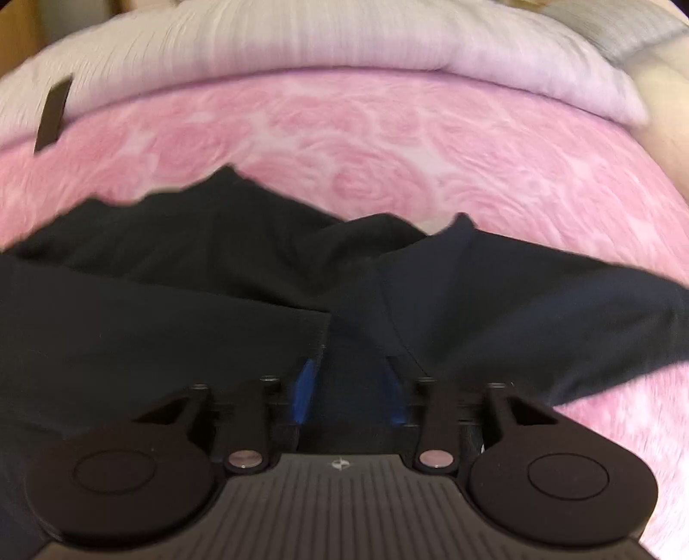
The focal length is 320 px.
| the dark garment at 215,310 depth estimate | 16.7 cm |
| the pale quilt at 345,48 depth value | 36.2 cm |
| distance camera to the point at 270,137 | 30.8 cm |
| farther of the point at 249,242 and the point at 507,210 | the point at 507,210 |
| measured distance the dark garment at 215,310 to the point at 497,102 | 52.1 cm |
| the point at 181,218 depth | 20.3 cm |
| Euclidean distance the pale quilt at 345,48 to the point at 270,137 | 21.1 cm |
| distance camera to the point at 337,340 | 16.4 cm |
